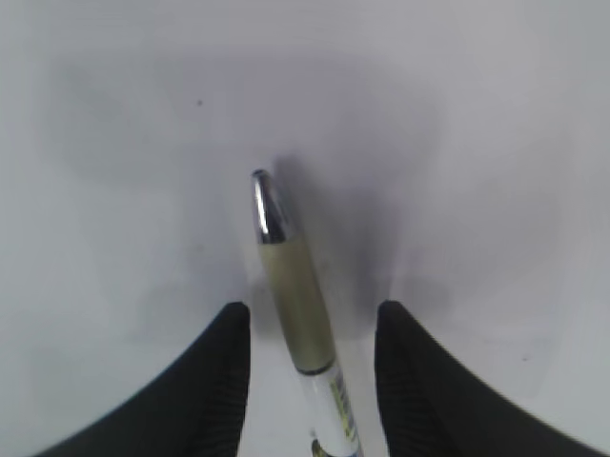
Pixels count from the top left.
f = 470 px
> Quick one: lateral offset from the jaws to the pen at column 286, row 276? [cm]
Left 0.7 centimetres.
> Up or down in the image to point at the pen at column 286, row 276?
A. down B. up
B
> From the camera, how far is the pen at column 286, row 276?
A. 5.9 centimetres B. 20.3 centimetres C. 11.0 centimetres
C
